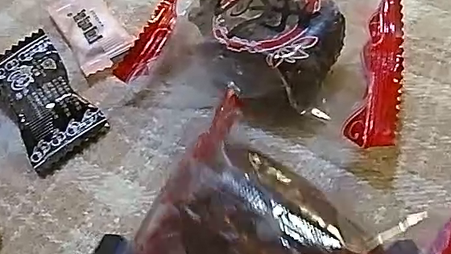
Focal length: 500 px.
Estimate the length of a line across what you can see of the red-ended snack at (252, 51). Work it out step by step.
Actual size ≈ 8.5 cm
Edge pixels: (135, 38), (402, 68)
Size in the image = sqrt((402 - 135)^2 + (68 - 38)^2) = 269 px
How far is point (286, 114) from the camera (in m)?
0.156
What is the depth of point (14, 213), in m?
0.139
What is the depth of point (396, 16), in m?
0.146
